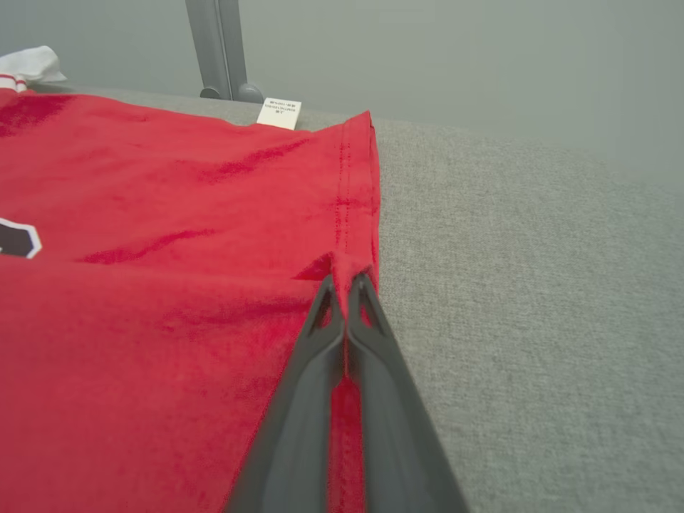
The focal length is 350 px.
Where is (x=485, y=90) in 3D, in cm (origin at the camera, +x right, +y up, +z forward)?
(21.4, 24.7, 52.4)

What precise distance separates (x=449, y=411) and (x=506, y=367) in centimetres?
3.1

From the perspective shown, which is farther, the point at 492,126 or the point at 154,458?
the point at 492,126

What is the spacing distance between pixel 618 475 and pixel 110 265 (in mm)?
197

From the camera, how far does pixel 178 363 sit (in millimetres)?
116

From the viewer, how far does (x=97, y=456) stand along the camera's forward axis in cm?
9.9

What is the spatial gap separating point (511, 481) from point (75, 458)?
133mm

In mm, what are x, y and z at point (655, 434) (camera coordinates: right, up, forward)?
(115, -65, 126)

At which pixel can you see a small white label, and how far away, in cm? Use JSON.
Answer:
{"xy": [278, 112], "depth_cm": 24.6}

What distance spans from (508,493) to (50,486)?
5.32 inches

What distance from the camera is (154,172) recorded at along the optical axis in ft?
0.57

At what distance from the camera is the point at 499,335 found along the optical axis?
0.15 meters

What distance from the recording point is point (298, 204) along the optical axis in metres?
0.17

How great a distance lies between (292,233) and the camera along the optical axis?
15.9cm

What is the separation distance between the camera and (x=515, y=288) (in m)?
0.16

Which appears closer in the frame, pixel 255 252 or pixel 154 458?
pixel 154 458

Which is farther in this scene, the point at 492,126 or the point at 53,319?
the point at 492,126

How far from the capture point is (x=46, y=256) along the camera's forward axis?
0.443 ft
